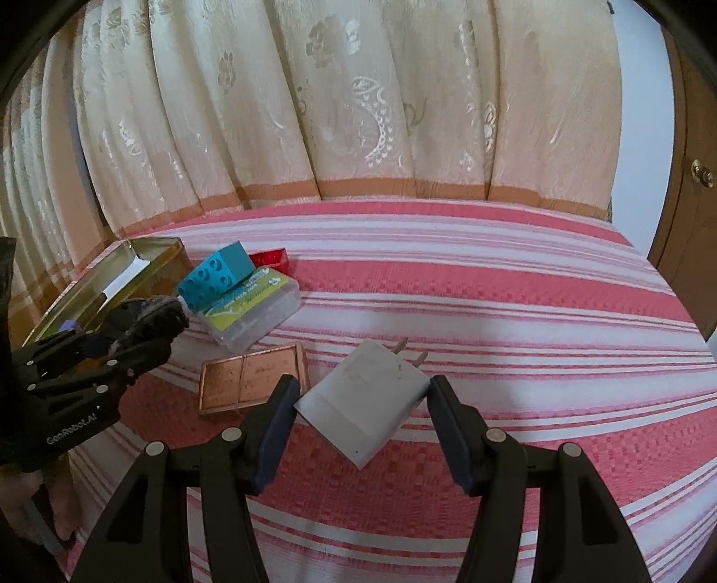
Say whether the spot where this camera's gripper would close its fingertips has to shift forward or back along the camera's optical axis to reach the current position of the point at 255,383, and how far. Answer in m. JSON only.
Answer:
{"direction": "forward", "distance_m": 0.021}

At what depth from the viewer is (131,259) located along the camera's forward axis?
1.075 ft

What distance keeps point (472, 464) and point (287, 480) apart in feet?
0.33

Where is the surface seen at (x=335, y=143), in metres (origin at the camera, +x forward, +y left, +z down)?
(0.359, 0.040, -0.249)

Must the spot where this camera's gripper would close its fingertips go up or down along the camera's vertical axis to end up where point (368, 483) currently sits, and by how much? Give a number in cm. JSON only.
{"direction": "down", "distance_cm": 5.1}

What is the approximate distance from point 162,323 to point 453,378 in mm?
191

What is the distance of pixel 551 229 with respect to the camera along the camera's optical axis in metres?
0.30

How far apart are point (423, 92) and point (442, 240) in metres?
0.22

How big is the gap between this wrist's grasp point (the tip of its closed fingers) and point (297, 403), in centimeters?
3.7

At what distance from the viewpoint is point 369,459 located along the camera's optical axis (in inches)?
3.62

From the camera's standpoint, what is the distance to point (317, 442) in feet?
0.45

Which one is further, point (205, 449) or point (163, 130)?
point (163, 130)

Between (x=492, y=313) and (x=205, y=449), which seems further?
(x=492, y=313)

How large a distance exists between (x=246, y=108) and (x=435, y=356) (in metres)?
0.44

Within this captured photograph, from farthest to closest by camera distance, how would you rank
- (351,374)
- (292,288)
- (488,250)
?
(488,250)
(292,288)
(351,374)

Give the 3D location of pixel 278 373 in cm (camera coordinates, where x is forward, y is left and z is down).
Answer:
(15.4, 4.9, 3.8)

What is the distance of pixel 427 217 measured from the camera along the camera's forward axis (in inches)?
13.17

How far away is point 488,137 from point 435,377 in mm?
374

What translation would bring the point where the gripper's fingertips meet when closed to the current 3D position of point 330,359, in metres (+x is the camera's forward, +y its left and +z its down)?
(0.052, 0.022, -0.003)

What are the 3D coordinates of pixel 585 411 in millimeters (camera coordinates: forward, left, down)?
(124, -143, 66)

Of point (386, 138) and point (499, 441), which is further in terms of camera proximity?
point (386, 138)

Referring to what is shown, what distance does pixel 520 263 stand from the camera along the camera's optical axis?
24.5 centimetres

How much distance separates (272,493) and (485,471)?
4.32 inches

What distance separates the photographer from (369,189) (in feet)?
1.32

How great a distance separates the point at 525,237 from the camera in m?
0.28

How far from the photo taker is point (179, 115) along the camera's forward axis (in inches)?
11.78

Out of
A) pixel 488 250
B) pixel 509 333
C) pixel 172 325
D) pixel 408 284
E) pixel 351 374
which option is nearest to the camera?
pixel 351 374
